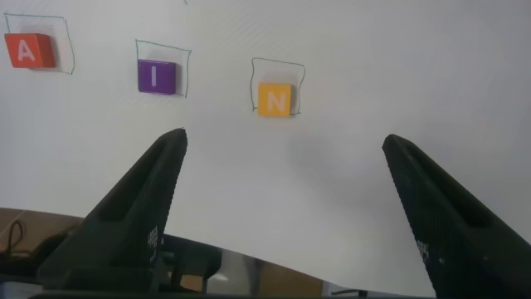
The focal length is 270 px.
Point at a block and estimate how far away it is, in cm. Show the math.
Location: (30, 51)
Edges: (29, 33), (29, 67)
Size in pixels = 67 - 33 = 34 px
Actual size: about 3.0 cm
Distance = focal length * actual size / size in pixels = 270 * 3.0 / 34 = 23.8 cm
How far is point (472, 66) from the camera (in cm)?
24.8
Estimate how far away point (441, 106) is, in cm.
25.9
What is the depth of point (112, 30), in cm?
24.9
